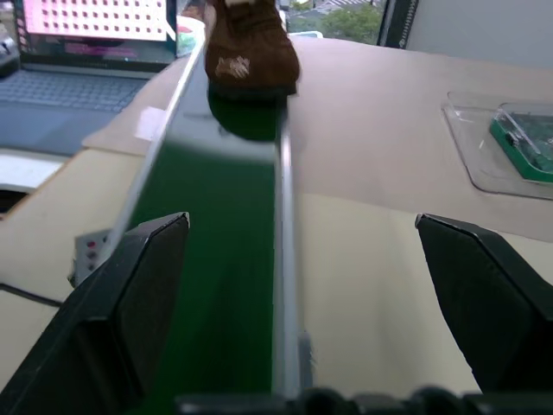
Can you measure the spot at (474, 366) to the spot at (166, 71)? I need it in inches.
Estimated: 19.9 inches.
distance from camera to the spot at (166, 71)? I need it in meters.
0.479 meters.
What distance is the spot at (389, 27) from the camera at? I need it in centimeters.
The camera is 79.6 centimeters from the spot at (389, 27).
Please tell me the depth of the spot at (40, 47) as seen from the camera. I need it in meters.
About 0.623 meters from the camera.
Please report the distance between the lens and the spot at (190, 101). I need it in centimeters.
29.8 centimeters from the camera.
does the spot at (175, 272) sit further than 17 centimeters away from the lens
no
